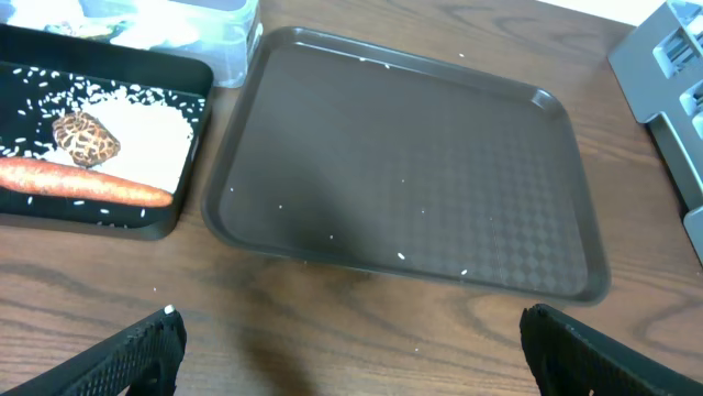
more remote of the spot at (151, 138) and the spot at (279, 58)	spot at (279, 58)
point-to-point distance the spot at (439, 61)–the spot at (304, 220) (inches)	12
nearer the camera, the spot at (627, 378) or the spot at (142, 84)	spot at (627, 378)
camera-to-spot at (358, 174) distance (inches)	15
